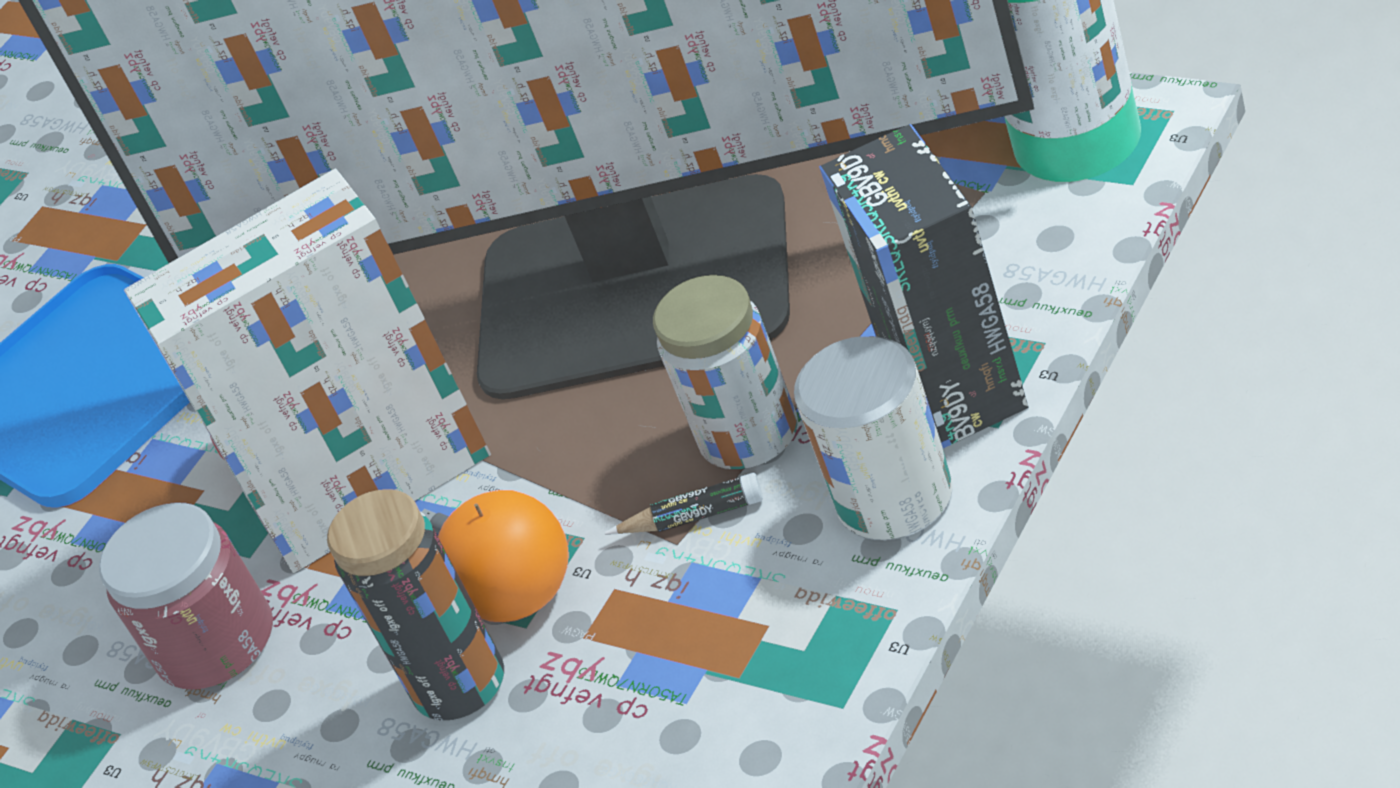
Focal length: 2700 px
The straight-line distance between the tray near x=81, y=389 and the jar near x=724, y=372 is 2 feet.
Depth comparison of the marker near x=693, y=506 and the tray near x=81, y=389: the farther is the tray.
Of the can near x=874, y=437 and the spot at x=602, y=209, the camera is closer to the can near x=874, y=437.
